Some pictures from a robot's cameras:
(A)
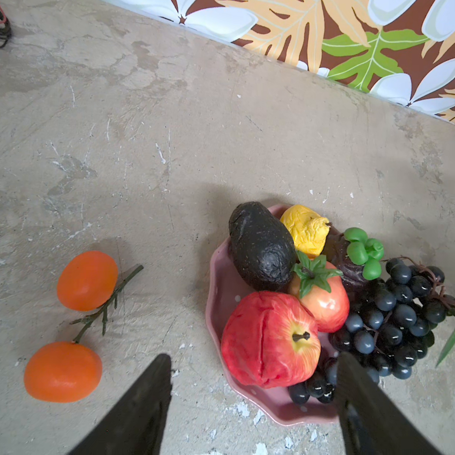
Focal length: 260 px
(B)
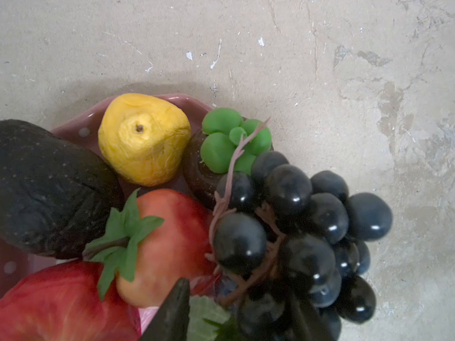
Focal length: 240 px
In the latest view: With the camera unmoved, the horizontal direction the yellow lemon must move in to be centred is right.
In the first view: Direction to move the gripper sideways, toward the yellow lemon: right.
